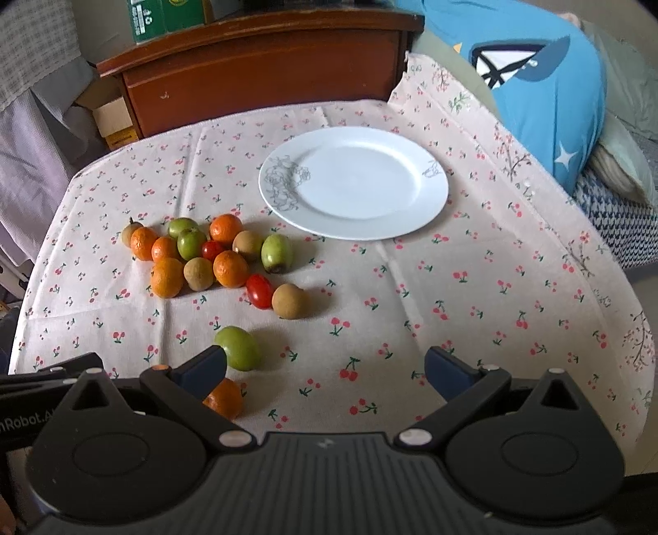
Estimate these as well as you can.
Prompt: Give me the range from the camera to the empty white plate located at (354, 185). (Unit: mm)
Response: Estimated at 319 mm.

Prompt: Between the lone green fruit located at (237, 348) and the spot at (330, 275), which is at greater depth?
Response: The spot at (330, 275), it's more distant.

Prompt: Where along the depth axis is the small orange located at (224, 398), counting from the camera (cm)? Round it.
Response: It's 18 cm away.

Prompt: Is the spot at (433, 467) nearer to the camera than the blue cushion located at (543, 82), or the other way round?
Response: The spot at (433, 467).

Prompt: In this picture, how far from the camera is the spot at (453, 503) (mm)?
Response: About 37 mm from the camera.

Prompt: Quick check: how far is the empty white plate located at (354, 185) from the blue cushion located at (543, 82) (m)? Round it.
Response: It's about 0.23 m.

